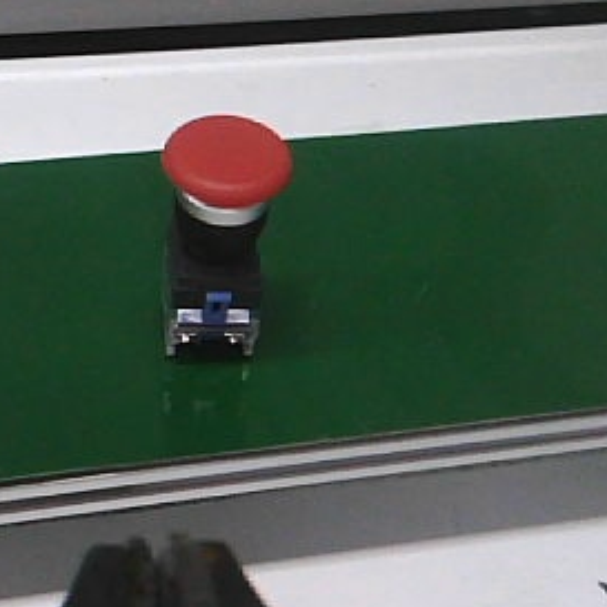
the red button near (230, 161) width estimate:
3.6 centimeters.
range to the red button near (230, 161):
30.6 centimeters.
